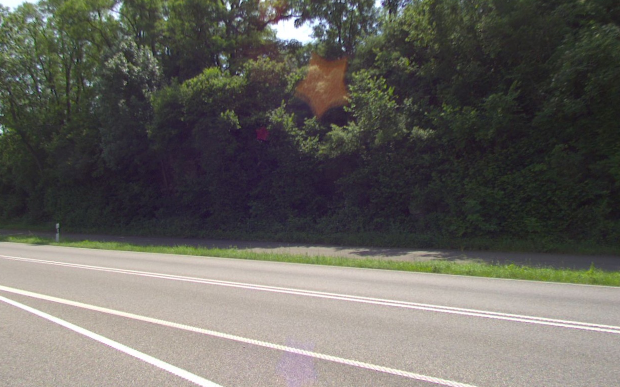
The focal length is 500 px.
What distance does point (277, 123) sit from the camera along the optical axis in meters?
24.5

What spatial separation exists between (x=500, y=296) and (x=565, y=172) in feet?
36.2

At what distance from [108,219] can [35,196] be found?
14438 millimetres

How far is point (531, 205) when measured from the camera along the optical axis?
18359 millimetres

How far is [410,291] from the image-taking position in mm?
9202

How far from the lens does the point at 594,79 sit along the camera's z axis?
16696 mm

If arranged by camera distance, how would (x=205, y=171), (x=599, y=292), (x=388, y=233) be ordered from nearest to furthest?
(x=599, y=292) < (x=388, y=233) < (x=205, y=171)

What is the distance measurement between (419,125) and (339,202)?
16.7 ft

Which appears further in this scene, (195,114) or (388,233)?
(195,114)

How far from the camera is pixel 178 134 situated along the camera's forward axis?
2767 centimetres

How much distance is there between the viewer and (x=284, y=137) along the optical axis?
2492cm

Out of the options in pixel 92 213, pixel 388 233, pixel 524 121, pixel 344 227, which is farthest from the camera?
pixel 92 213

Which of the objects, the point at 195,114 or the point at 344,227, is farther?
the point at 195,114

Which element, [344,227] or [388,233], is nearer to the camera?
[388,233]

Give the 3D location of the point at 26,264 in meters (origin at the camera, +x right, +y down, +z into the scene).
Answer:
(-8.56, 2.09, 14.26)

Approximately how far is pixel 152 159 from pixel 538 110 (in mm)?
23070

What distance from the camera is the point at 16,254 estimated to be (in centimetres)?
1850

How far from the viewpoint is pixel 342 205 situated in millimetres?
23775

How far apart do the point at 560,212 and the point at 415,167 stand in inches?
222

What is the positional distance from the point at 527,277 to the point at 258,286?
558 centimetres

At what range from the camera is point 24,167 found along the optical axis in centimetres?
4219

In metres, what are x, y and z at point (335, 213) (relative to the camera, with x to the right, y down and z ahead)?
(1.16, 0.91, 23.80)

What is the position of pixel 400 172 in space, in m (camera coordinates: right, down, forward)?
(3.87, -0.88, 22.59)
